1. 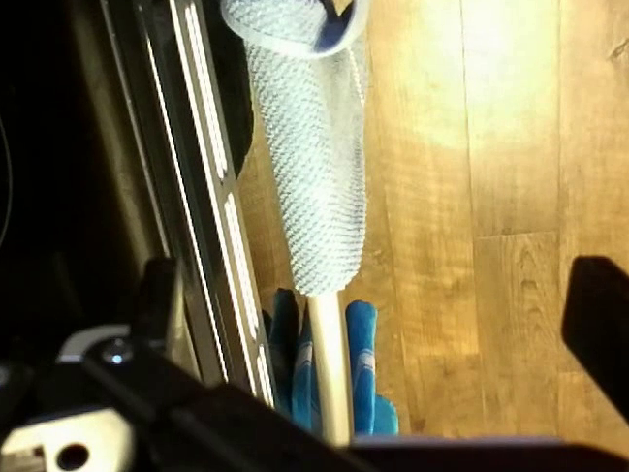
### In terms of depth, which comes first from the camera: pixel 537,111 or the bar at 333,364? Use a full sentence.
The nearer to the camera, of pixel 537,111 and the bar at 333,364, is the bar at 333,364.

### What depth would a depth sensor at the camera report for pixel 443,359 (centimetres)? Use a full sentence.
Measured from the camera, pixel 443,359 is 152.9 centimeters away.

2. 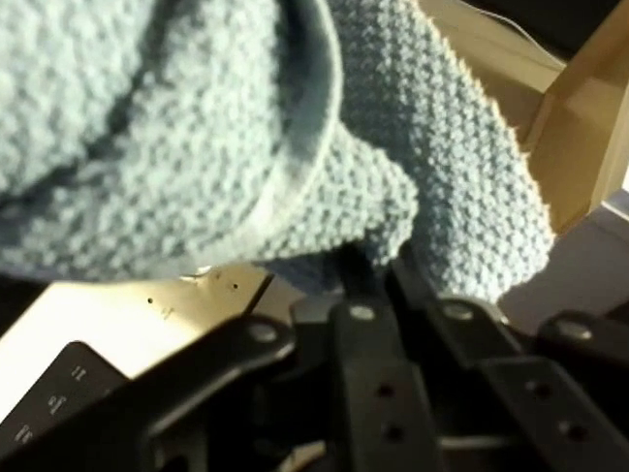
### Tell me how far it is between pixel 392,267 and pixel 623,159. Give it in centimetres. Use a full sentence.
From pixel 392,267 to pixel 623,159 it is 46.5 centimeters.

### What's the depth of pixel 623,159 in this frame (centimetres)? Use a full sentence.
The camera is separated from pixel 623,159 by 56.2 centimeters.

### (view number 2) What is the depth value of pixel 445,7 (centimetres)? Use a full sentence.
Relative to the camera, pixel 445,7 sits at a depth of 100.3 centimeters.

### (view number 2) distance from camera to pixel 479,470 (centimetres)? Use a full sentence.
The distance from the camera to pixel 479,470 comes out to 9.4 centimeters.

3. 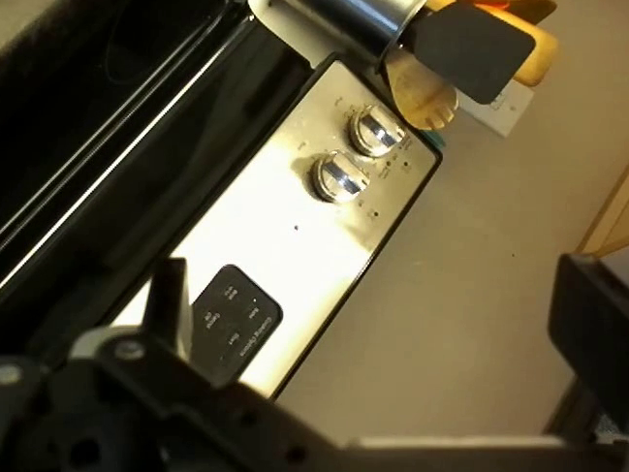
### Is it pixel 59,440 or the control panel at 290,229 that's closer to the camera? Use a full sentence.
Comparing how far pixel 59,440 and the control panel at 290,229 are from the camera, the nearer is pixel 59,440.

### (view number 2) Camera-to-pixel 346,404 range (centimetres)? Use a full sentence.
The image puts pixel 346,404 at a depth of 9.6 centimeters.

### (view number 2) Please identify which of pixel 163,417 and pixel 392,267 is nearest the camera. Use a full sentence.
Pixel 163,417 and pixel 392,267 differ in depth, and the closer of them is pixel 163,417.

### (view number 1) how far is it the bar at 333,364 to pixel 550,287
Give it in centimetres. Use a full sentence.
In the real scene, the bar at 333,364 and pixel 550,287 are separated by 103.8 centimeters, point to point.

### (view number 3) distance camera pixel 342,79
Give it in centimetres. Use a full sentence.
In camera coordinates, pixel 342,79 has a depth of 70.6 centimeters.

